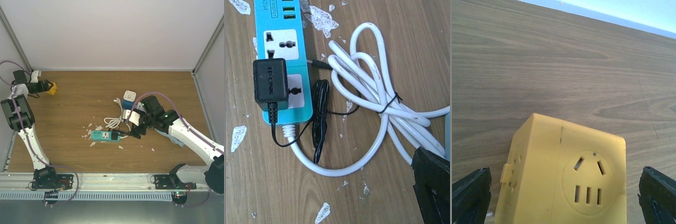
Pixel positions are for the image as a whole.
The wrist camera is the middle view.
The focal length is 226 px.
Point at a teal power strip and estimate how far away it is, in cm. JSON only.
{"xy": [282, 43], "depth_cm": 23.4}
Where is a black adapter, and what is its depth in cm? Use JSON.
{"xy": [269, 80], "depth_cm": 17.3}
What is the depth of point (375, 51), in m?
0.280
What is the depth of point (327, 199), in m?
0.232
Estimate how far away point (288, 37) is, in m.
0.235
